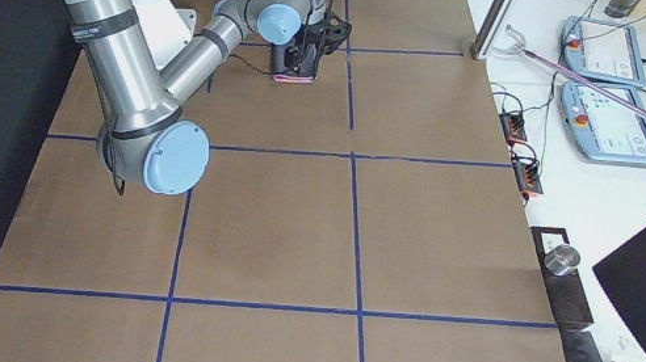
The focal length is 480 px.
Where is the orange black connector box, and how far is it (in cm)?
(512, 123), 137.8 cm
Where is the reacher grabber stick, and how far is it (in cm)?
(520, 47), 159.5 cm
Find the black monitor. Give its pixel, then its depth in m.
(641, 280), 0.890 m
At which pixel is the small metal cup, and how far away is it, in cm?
(561, 260), 107.8 cm
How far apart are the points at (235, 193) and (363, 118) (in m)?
0.412
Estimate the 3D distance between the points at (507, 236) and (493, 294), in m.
0.152
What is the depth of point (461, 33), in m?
1.504
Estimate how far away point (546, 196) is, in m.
1.288
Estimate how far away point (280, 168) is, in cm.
121.2
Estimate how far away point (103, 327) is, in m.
0.987
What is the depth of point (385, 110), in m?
1.324
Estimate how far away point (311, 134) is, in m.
1.272
